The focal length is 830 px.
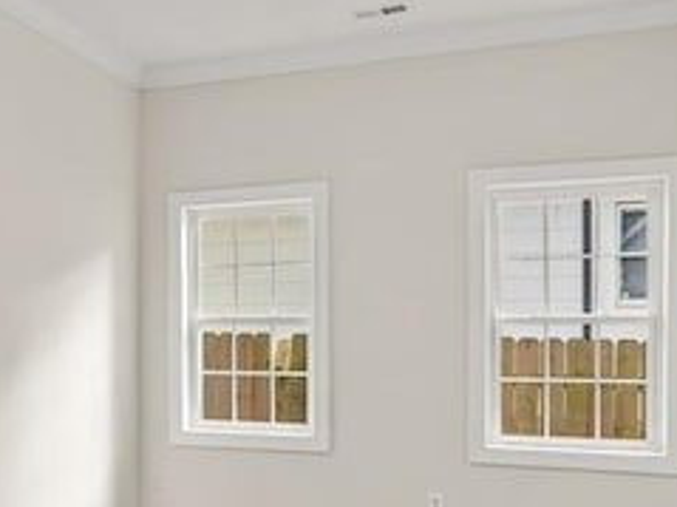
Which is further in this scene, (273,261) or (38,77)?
(273,261)

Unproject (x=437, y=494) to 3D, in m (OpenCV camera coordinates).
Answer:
(0.49, 1.24, 4.27)

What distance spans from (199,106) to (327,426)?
76.6 inches

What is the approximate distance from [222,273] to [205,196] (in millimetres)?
451

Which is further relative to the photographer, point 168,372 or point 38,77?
point 168,372

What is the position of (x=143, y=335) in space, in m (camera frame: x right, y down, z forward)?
(-1.16, 0.49, 4.74)

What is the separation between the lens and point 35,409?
370 centimetres

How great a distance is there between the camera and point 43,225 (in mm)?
3880

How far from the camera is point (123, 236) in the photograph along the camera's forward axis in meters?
4.62

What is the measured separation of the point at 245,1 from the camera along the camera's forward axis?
13.0 ft

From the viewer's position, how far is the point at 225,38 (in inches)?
174

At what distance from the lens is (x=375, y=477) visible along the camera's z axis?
435cm

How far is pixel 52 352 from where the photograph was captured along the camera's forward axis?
3.88 meters

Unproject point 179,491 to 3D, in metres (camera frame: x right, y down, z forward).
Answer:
(-0.93, 1.38, 4.61)

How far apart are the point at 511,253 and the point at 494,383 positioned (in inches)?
26.2

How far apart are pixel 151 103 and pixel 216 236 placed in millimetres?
866

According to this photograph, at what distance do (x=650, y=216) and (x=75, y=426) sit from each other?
3.00 metres

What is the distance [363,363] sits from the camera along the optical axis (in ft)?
14.5

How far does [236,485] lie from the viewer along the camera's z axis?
4527 millimetres

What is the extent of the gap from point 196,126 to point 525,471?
2574mm
